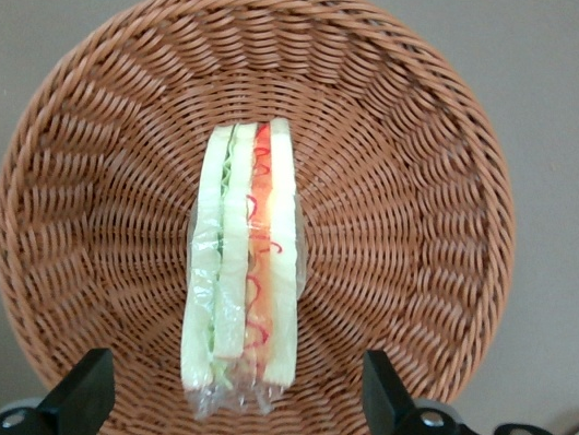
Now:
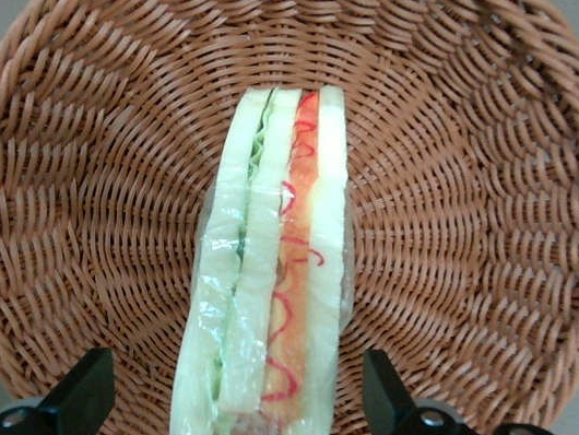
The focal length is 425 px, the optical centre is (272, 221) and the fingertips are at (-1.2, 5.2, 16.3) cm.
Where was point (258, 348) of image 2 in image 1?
[237, 311]
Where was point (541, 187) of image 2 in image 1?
[450, 177]
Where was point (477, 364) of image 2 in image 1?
[425, 324]
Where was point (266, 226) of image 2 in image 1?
[237, 229]
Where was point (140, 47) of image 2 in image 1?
[128, 103]
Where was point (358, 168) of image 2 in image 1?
[309, 178]
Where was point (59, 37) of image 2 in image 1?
[67, 104]
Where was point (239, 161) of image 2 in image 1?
[213, 183]
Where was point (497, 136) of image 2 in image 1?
[413, 141]
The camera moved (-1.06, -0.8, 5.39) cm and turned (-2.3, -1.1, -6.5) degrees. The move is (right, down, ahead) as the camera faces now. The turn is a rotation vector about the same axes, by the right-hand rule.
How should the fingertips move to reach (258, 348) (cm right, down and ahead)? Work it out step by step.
Match in image 1: (237, 311)
Lens distortion: small
Corrected for the turn = (237, 311) rotated by (2.3, 1.1, 6.5) degrees = (237, 289)
Parallax in y = 289 - 348 = -59 px
Pixels from centre = 289 - 221 = 68 px
Depth = (focal length * move down - pixels from centre * move ahead) / parallax = (425 * (-0.8) - 68 * 5.39) / (-59) = (-340 - 366.52) / (-59) = -706.52 / (-59) = 12.0 cm
Right of the camera = (x - centre x) * depth / focal length = (258 - 272) * 12.0 / 425 = -0.4 cm
Down from the camera = (y - centre y) * depth / focal length = (348 - 221) * 12.0 / 425 = 3.6 cm
Offset = (right, down, depth) - fingertips = (-0.4, 3.6, 12.0) - (-1.2, 5.2, 16.3) = (0.8, -1.6, -4.3) cm
If I closed now, would that point be between the fingertips? no
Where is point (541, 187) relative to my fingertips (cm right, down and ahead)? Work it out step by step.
Match in image 1: (450, 177)
Lens distortion: small
Corrected for the turn = (450, 177) rotated by (2.3, 1.1, 6.5) degrees = (465, 180)
Parallax in x = 465 - 541 = -76 px
Pixels from centre = 465 - 272 = 193 px
Depth = (focal length * move right - pixels from centre * move ahead) / parallax = (425 * (-1.06) - 193 * 5.39) / (-76) = (-450.5 - 1040.27) / (-76) = -1490.77 / (-76) = 19.6 cm
Right of the camera = (x - centre x) * depth / focal length = (541 - 272) * 19.6 / 425 = 12.4 cm
Down from the camera = (y - centre y) * depth / focal length = (187 - 221) * 19.6 / 425 = -1.6 cm
Offset = (right, down, depth) - fingertips = (12.4, -1.6, 19.6) - (-1.2, 5.2, 16.3) = (13.6, -6.8, 3.3) cm
If I closed now, would that point be between the fingertips? no
